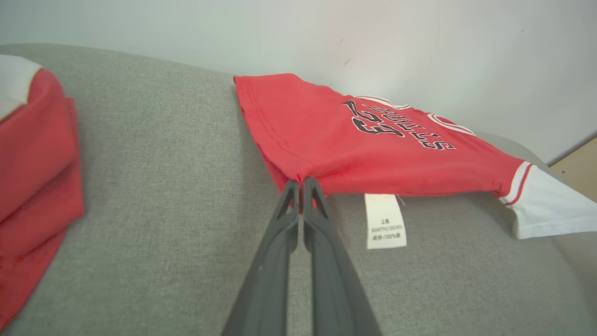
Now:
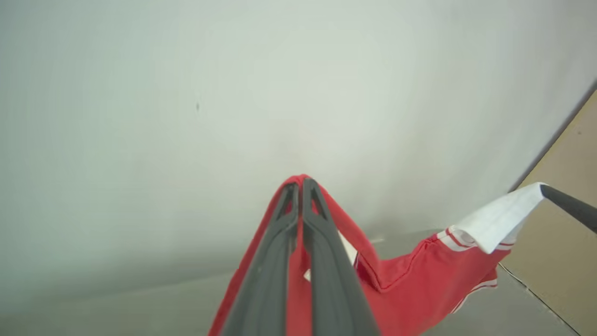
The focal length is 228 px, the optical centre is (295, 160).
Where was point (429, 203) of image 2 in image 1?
[480, 106]
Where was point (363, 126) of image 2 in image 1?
out of view
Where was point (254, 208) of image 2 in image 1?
[302, 48]
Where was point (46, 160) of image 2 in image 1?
out of view
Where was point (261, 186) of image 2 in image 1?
[316, 17]
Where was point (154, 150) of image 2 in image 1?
out of view
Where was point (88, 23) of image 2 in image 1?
out of view
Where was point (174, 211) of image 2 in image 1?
[218, 26]
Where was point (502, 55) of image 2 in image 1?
out of view
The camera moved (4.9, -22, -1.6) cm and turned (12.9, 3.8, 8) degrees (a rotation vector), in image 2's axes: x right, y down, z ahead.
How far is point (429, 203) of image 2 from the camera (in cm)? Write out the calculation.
In image 1: (480, 106)
Lens distortion: too large to triangulate
Estimated depth ≈ 73.4 cm
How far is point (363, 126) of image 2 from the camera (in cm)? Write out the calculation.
In image 1: out of view, so can't triangulate
Estimated depth ≈ 47.7 cm
